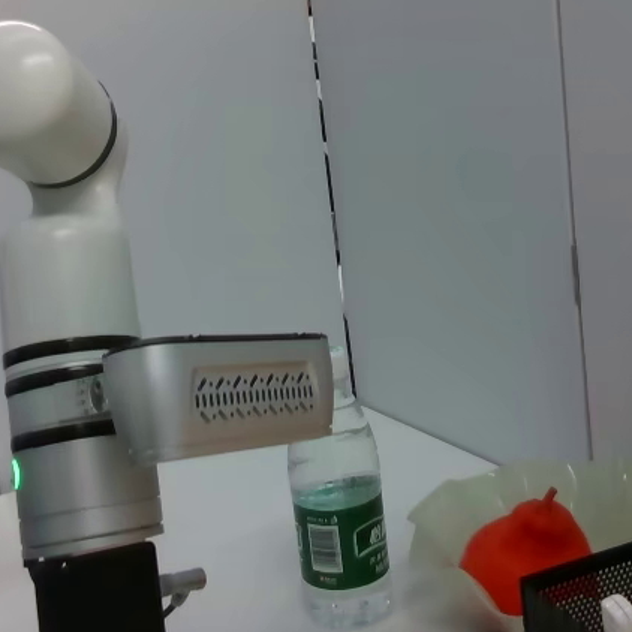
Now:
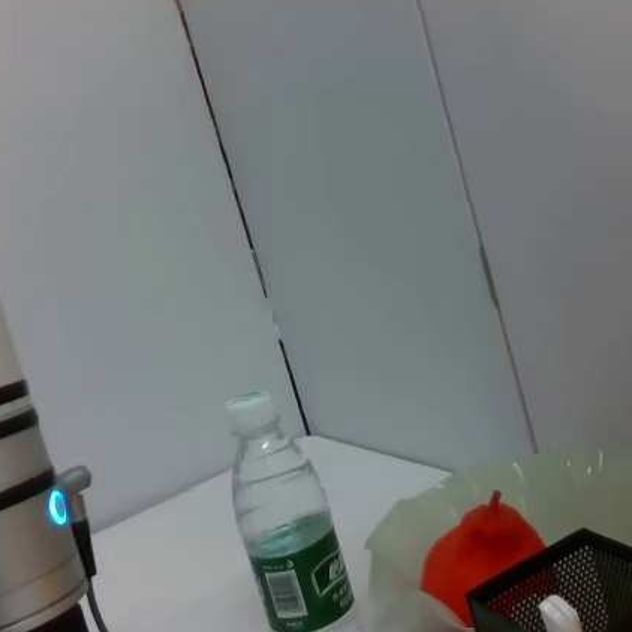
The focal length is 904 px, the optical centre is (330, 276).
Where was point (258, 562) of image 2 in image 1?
[302, 512]
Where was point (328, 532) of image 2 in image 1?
[375, 497]
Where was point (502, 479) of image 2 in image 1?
[555, 479]
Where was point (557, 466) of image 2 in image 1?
[614, 477]
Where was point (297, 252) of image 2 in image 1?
[379, 221]
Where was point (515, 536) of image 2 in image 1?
[564, 536]
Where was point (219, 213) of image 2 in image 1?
[308, 170]
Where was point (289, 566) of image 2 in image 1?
[333, 522]
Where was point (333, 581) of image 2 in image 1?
[372, 545]
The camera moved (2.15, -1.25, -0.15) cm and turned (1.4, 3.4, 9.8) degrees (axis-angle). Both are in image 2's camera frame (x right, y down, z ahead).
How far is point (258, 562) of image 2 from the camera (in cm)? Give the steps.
In image 1: (302, 512)
Lens distortion: small
Without the rotation = (302, 512) rotated by (-1.4, -3.4, -9.8) degrees = (291, 542)
Shift in x = 291 - 258 = 33 px
Pixels from centre = 291 - 330 = -39 px
Depth = (focal length * move right - pixels from centre * move ahead) / shift = (904 * 2.15 - (-39) * (-0.15)) / 33 = (1943.6 - 5.85) / 33 = 1937.75 / 33 = 58.7 cm
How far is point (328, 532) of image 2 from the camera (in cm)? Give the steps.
In image 1: (375, 497)
Lens distortion: small
Without the rotation = (375, 497) rotated by (-1.4, -3.4, -9.8) degrees = (361, 514)
Shift in x = 361 - 328 = 33 px
Pixels from centre = 361 - 330 = 31 px
Depth = (focal length * move right - pixels from centre * move ahead) / shift = (904 * 2.15 - 31 * (-0.15)) / 33 = (1943.6 - (-4.65)) / 33 = 1948.25 / 33 = 59.0 cm
